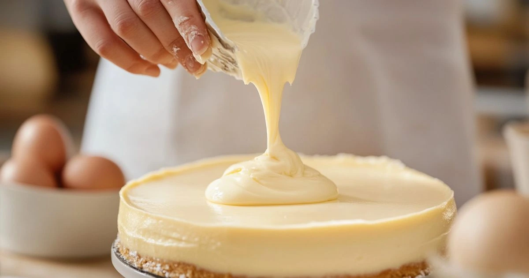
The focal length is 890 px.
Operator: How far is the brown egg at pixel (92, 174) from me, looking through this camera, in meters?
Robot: The depth is 0.760 meters.
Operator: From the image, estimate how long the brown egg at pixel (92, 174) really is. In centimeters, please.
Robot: 5.3 centimeters or so.
